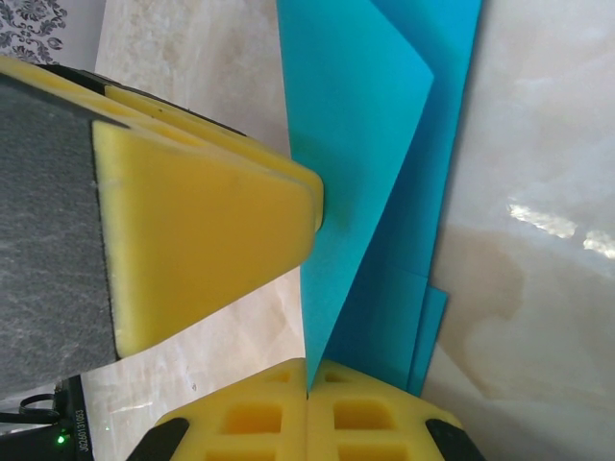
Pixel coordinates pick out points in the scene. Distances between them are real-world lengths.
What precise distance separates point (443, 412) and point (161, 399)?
0.564 feet

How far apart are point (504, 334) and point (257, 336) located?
0.277ft

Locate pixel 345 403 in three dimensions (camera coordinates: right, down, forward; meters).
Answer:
(0.007, 0.031, 0.070)

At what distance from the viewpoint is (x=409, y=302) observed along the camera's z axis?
0.08 m

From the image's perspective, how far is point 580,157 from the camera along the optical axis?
62 millimetres

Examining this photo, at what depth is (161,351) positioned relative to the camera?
20.0 cm

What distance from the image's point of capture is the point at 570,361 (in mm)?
61

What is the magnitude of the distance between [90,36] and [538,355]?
0.54 meters

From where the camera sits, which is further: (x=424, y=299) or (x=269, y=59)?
(x=269, y=59)

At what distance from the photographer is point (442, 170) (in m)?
0.08

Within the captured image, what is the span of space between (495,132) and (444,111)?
12 mm

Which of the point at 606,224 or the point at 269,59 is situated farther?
the point at 269,59

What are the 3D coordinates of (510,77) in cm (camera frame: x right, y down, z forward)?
(3.9, -3.0, 7.2)

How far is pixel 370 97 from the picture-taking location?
0.09 metres

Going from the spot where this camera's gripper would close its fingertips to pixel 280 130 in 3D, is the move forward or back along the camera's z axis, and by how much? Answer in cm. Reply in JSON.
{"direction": "forward", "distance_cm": 3.9}

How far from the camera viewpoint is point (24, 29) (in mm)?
414

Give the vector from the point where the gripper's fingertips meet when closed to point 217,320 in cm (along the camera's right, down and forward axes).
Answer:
(-3.8, 0.0, 6.2)

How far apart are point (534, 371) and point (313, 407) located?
0.128ft

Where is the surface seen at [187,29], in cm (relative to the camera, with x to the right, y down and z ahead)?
(-6.8, -11.6, 21.2)

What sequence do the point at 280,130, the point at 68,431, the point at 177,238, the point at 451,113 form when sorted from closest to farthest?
the point at 177,238
the point at 451,113
the point at 280,130
the point at 68,431

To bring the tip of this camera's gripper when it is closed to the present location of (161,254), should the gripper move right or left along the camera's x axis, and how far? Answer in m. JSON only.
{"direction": "left", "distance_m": 0.023}

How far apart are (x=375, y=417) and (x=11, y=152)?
7.0 centimetres

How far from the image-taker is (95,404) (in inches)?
11.92

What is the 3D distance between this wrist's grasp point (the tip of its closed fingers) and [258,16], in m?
0.14

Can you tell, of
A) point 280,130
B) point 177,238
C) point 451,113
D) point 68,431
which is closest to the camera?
point 177,238

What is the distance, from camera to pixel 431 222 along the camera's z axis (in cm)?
8.1

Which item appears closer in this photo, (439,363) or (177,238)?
(177,238)
